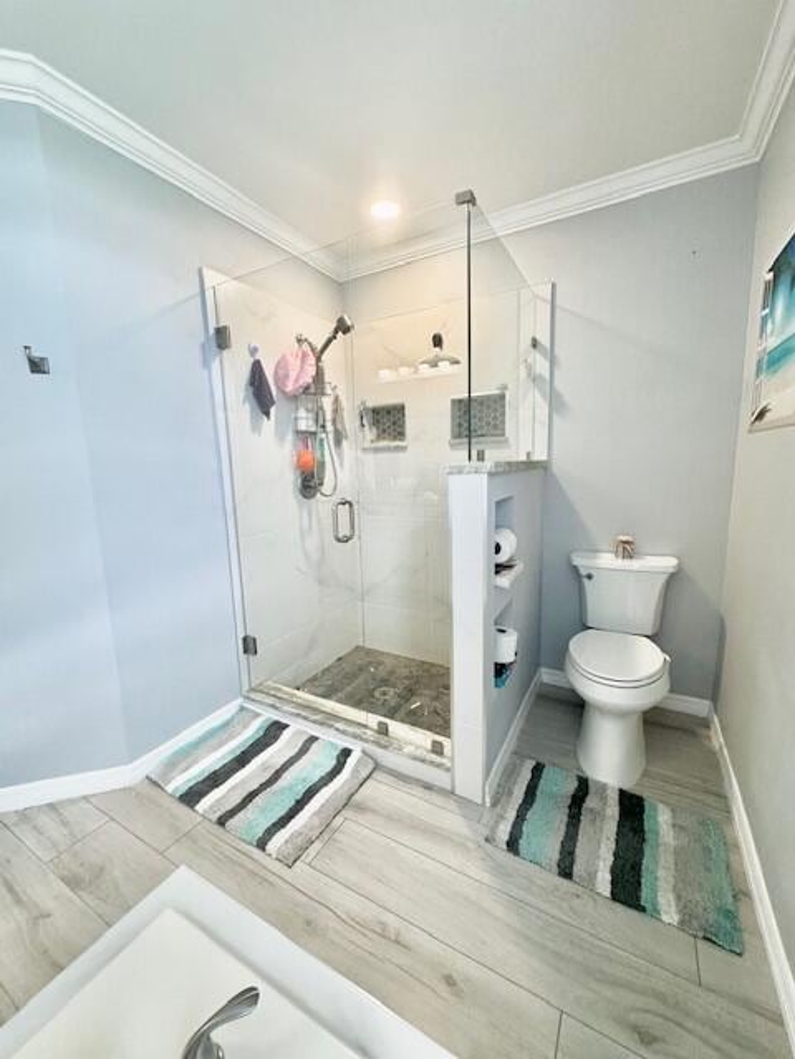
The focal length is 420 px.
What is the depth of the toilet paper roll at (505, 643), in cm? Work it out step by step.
Opposite edges: (506, 627), (505, 665)
Real size ≈ 14.8 cm
Apparent size = √((506 - 505)² + (665 - 627)²) = 38 px
Depth = focal length × real size / apparent size = 420 × 14.8 / 38 = 163.6 cm
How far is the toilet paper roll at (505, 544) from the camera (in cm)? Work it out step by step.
Opposite edges: (505, 527), (505, 563)
Real size ≈ 13.9 cm
Apparent size = 563 - 527 = 36 px
Depth = focal length × real size / apparent size = 420 × 13.9 / 36 = 162.2 cm
